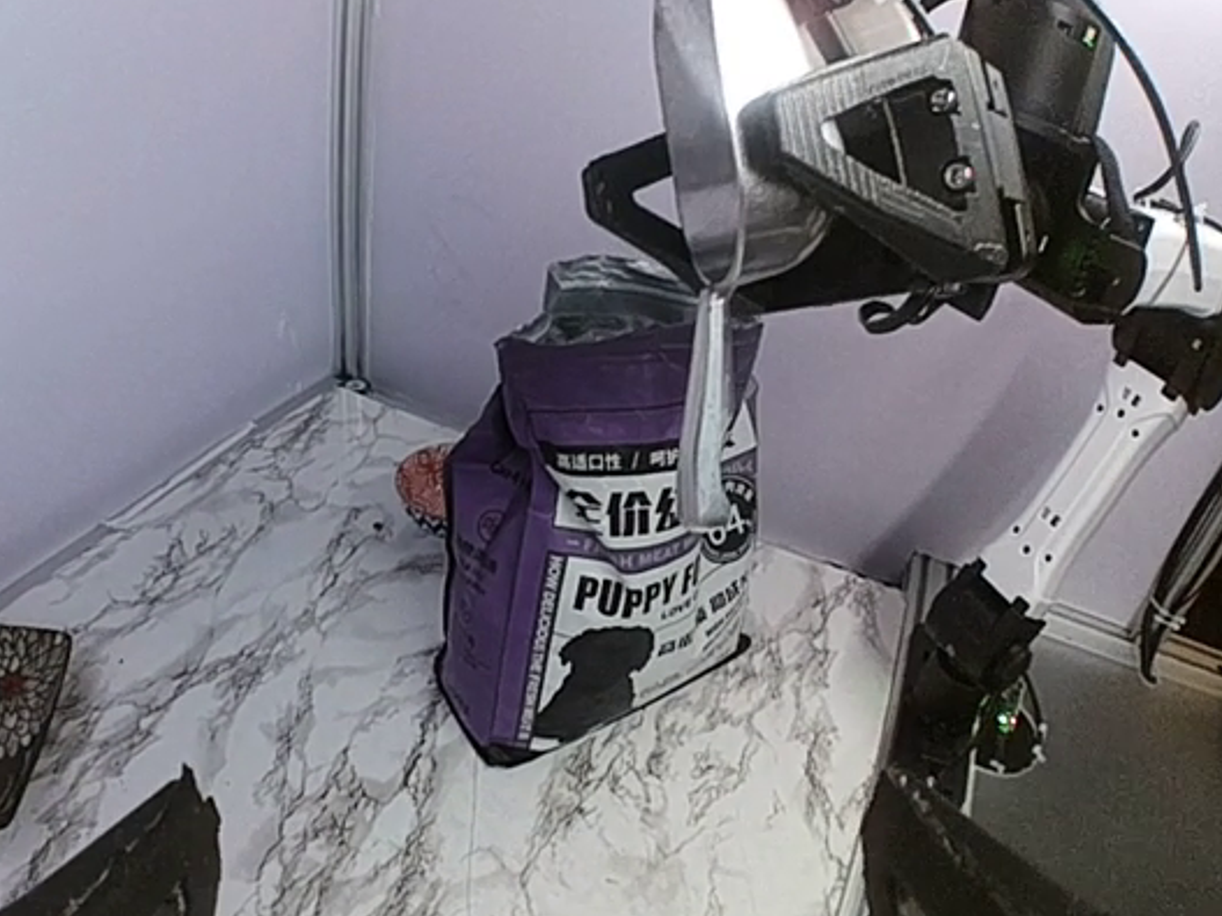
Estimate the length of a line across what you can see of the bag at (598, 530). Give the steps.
Physical size: about 31.9 cm
Edge pixels: (589, 728), (612, 258)
Apparent size = sqrt((612 - 589)^2 + (728 - 258)^2) = 471 px
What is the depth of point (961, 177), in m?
0.18
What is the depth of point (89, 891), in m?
0.06
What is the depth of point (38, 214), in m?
0.56
